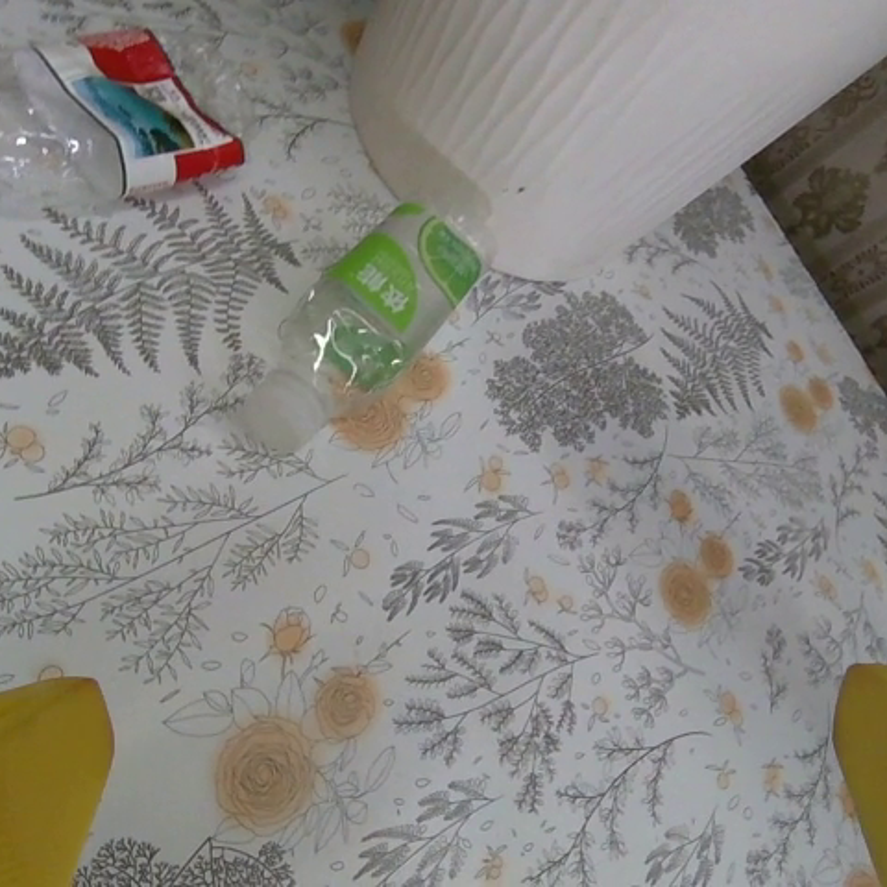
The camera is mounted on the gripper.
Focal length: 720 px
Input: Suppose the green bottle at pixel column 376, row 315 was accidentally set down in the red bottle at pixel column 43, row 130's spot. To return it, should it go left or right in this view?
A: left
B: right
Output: B
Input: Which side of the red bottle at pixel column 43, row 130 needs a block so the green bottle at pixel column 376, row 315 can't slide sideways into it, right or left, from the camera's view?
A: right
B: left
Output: A
